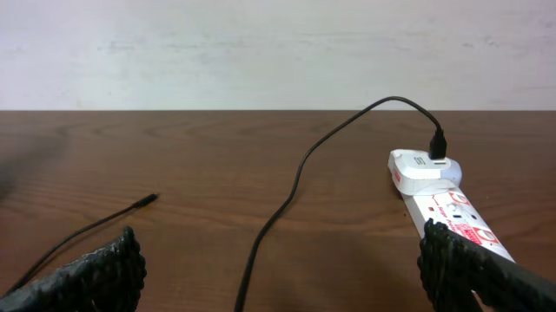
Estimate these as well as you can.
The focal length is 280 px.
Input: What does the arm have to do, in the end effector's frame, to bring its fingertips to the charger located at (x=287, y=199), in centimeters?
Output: 1.3 cm right; 13.4 cm down; 23.7 cm forward.
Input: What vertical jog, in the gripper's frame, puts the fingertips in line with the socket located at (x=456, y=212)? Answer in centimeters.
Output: 10.8 cm down.
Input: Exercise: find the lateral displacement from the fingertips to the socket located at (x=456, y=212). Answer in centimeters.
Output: 19.1 cm right.
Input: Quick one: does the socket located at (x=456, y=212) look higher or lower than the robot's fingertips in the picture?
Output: Higher.
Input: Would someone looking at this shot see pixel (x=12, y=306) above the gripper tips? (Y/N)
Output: N.
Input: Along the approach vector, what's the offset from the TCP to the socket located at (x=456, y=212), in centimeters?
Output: 17.4 cm.
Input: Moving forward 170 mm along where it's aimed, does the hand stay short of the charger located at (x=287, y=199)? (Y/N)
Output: Y.
